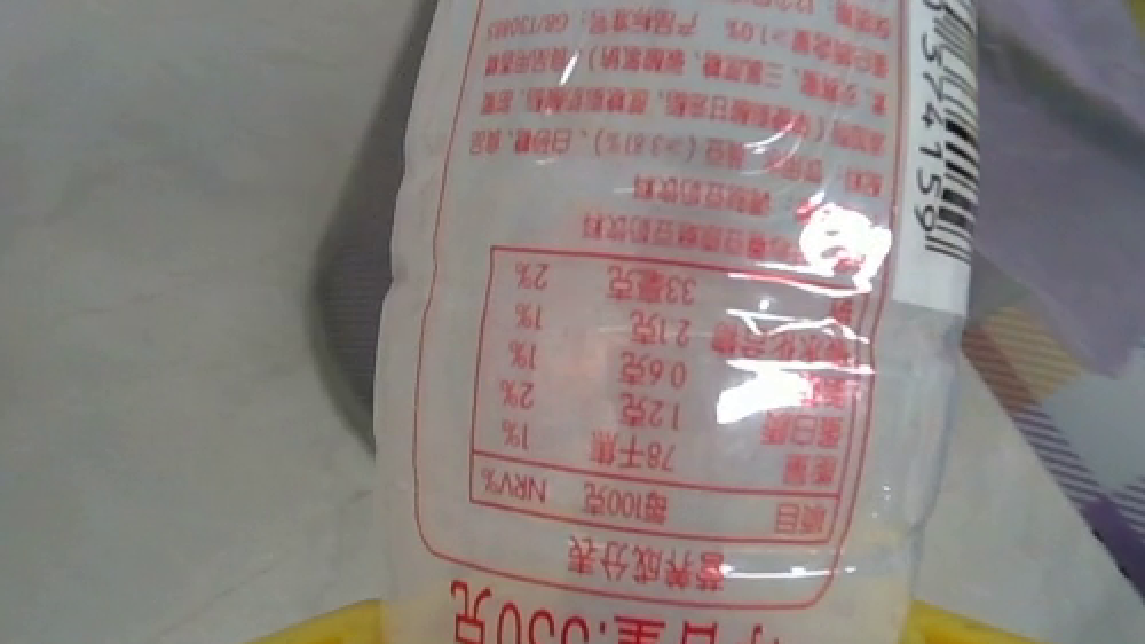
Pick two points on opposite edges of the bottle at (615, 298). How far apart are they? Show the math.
Physical span ≈ 4.4 cm
Endpoints: (392, 278), (955, 330)
Apparent span = sqrt((955 - 392)^2 + (330 - 278)^2) = 565 px
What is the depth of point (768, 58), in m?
0.062
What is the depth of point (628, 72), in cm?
6.2
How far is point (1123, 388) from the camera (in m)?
0.674
